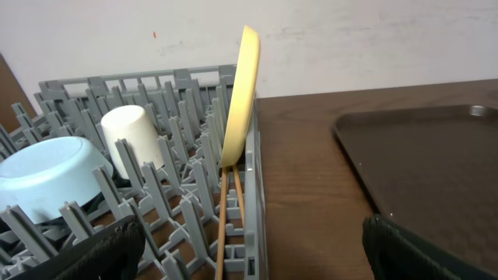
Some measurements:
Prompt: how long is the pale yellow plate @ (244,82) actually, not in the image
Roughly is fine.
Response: 15 centimeters.

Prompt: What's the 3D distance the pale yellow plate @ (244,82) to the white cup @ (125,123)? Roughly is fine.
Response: 17 centimeters.

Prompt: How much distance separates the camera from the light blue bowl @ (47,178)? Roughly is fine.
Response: 25 centimeters.

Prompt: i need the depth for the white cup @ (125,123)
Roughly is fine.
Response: 32 centimeters.

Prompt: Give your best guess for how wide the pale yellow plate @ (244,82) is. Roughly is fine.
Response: 2 centimeters.

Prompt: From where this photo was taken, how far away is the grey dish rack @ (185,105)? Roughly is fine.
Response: 40 centimeters.

